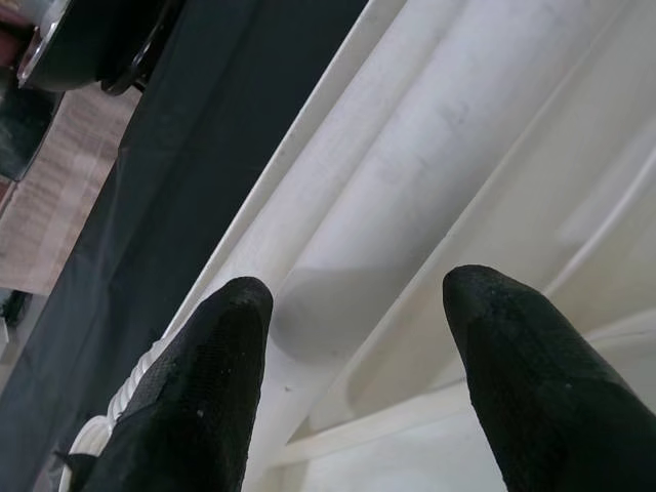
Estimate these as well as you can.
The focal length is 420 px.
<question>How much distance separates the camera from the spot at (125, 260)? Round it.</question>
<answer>Around 13 inches.</answer>
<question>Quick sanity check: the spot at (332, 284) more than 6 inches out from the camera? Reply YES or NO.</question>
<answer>NO</answer>
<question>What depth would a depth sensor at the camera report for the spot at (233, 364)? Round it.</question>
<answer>The depth is 3 inches.</answer>
